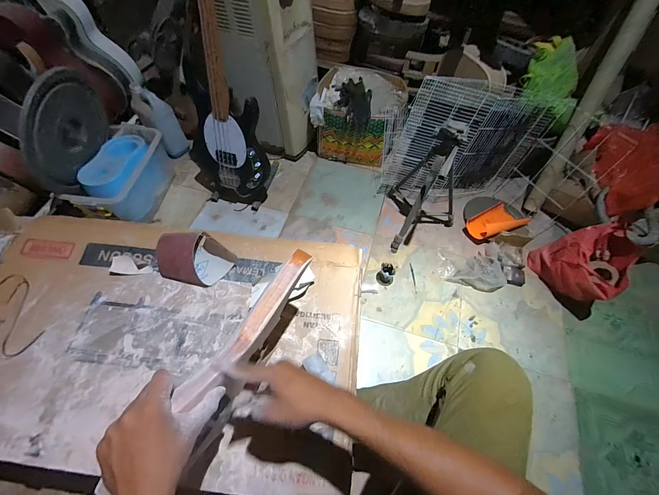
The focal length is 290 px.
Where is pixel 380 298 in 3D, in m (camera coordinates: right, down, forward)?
(0.203, 0.201, 1.174)

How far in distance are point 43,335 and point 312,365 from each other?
60.7 cm

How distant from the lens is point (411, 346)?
108.1cm

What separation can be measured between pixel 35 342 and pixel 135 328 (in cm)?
20.9

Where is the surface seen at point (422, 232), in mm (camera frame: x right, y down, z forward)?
(429, -67, 1360)

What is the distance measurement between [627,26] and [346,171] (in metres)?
1.078

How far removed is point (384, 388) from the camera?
2.116 feet

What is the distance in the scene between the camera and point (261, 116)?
4.349ft

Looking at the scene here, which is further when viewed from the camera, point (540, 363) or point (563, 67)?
point (563, 67)

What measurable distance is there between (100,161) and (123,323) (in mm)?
852

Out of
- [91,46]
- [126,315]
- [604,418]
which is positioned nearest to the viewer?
[126,315]

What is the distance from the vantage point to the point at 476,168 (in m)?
1.305

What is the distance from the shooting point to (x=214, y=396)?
38.4 cm

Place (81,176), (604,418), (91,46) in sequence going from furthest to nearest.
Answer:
(91,46)
(81,176)
(604,418)

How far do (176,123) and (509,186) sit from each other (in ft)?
5.191

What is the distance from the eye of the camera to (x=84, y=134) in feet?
3.578

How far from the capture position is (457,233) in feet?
4.333

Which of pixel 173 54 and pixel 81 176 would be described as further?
pixel 173 54

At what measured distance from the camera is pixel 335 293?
0.714 meters

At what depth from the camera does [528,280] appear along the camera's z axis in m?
1.201

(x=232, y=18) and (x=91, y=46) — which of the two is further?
(x=91, y=46)

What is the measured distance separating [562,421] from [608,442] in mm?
133

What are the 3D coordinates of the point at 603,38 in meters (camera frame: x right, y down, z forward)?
(1.068, -0.815, 1.149)
